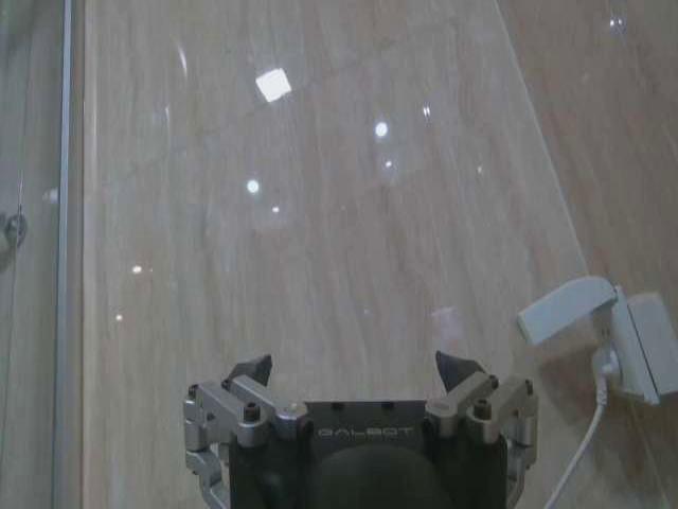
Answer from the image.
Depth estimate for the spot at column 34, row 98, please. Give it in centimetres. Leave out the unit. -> 95.5
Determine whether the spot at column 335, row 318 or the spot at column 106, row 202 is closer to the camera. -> spot at column 335, row 318
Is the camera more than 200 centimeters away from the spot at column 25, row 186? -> No.
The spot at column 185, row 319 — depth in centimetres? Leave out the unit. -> 76.0
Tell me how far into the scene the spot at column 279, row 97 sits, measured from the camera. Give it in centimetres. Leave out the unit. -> 79.9
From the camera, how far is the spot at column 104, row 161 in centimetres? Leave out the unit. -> 91.6
